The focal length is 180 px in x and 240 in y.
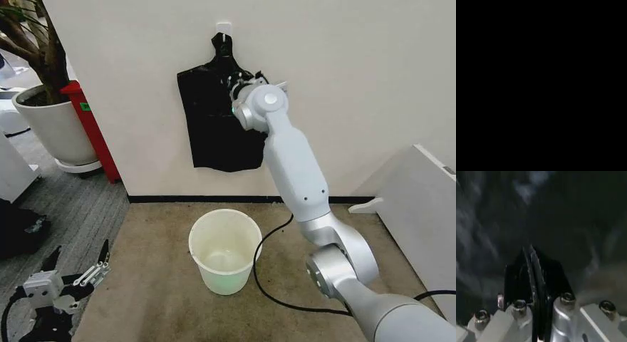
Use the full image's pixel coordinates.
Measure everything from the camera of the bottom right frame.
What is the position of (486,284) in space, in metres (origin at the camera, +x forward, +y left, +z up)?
(0.200, 0.064, -0.024)

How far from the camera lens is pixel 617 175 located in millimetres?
151

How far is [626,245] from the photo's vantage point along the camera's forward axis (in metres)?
0.181

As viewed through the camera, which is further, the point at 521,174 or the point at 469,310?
the point at 469,310

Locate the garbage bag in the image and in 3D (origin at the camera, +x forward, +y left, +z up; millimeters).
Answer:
(481,204), at (144, 50, 33)

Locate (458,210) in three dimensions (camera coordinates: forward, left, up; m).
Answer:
(0.144, 0.071, 0.029)

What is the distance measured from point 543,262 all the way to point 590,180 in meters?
0.066

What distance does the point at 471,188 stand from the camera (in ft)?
0.444

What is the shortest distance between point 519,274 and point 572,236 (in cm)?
7.3

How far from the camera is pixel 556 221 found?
0.160 meters

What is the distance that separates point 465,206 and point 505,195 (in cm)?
3.4

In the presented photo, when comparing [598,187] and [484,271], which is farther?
[484,271]

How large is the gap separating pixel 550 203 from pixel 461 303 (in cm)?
14.2

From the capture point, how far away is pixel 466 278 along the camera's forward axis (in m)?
0.190

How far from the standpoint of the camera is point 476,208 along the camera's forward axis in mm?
145

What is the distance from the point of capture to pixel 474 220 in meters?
0.151

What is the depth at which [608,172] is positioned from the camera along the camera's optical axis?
0.149 m

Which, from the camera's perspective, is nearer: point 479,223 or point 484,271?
point 479,223
